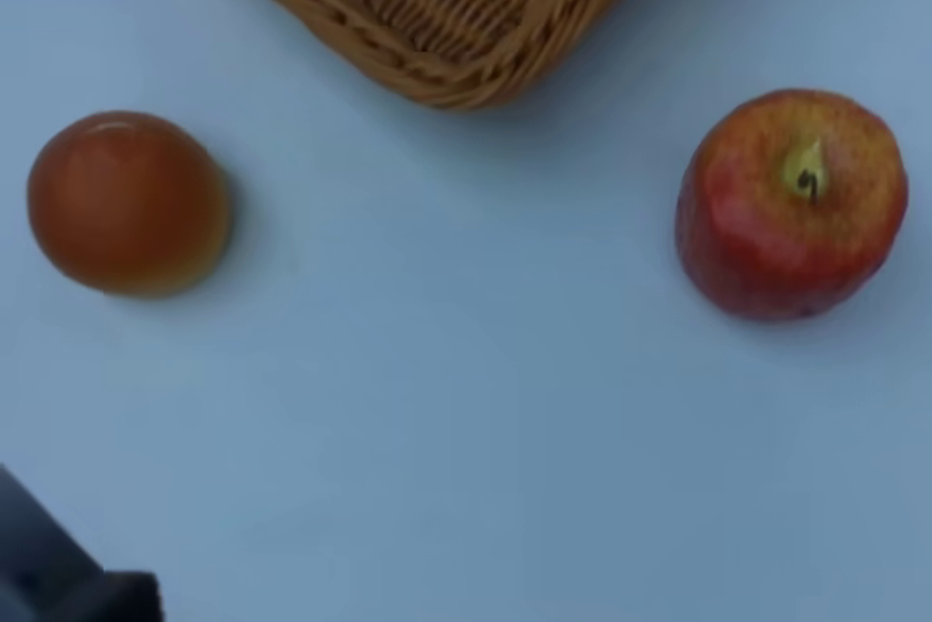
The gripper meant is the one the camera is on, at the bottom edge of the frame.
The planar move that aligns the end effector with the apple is 3.3 in right and 0.2 in up.
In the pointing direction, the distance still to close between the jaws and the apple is 8.2 in.
